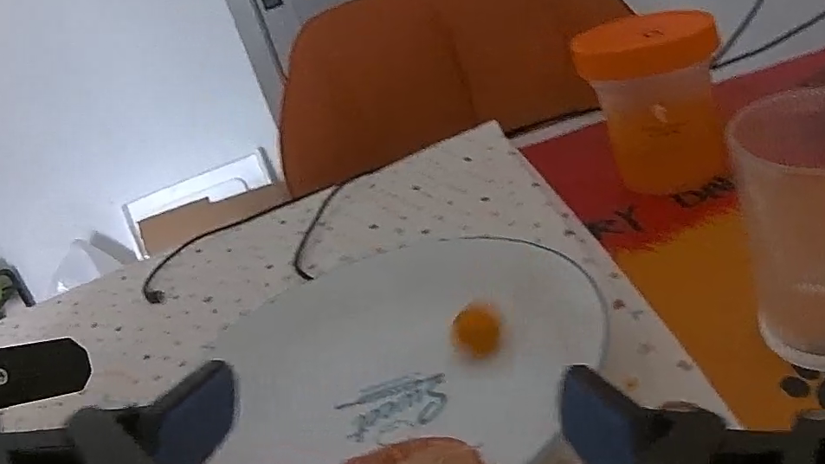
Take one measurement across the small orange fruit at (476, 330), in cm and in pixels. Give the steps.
Actual size ≈ 2.8 cm
Edges: (476, 303), (476, 360)
Size in pixels = 360 − 303 = 57 px
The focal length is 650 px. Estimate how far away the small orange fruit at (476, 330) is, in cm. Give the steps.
Depth = focal length × actual size / size in pixels = 650 × 2.8 / 57 = 31.9 cm
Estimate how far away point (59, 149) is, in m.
1.752
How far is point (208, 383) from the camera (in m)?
0.121
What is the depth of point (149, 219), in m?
1.802
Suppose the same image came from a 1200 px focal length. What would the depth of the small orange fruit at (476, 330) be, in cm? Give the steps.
Depth = focal length × actual size / size in pixels = 1200 × 2.8 / 57 = 58.9 cm
